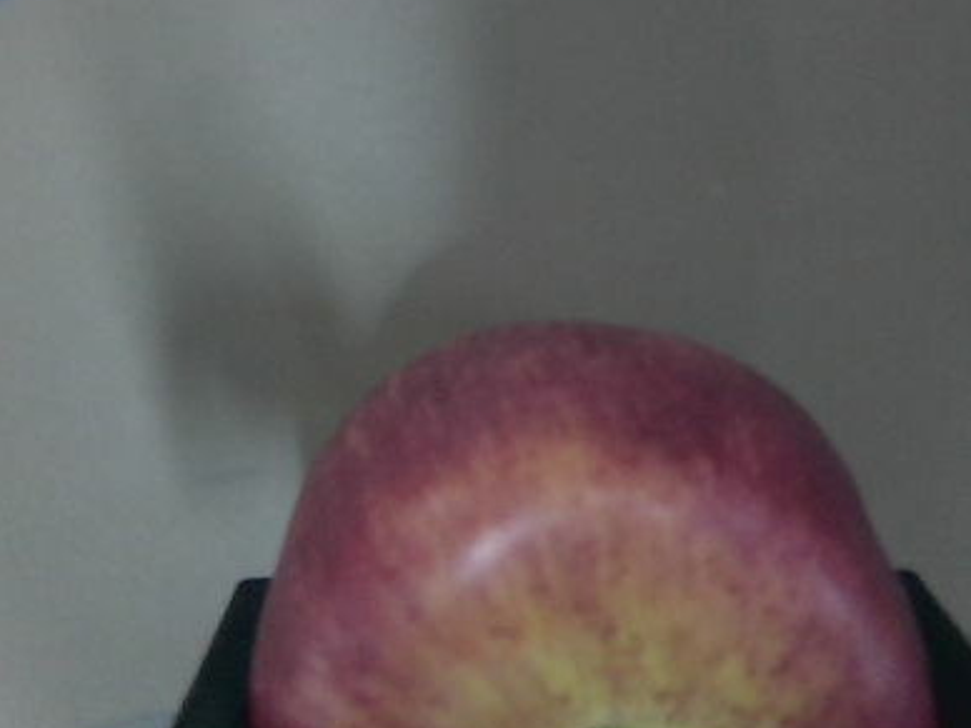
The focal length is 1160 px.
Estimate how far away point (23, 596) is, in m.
0.198
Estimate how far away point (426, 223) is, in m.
0.185
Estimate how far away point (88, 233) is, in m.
0.188
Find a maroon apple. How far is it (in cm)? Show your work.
Location: (584, 569)
Edges: (279, 561), (887, 561)
Apparent span = 887 − 279 = 608 px
True span ≈ 7.3 cm
Distance from the camera = focal length × true span / apparent span = 1160 × 7.3 / 608 = 13.9 cm
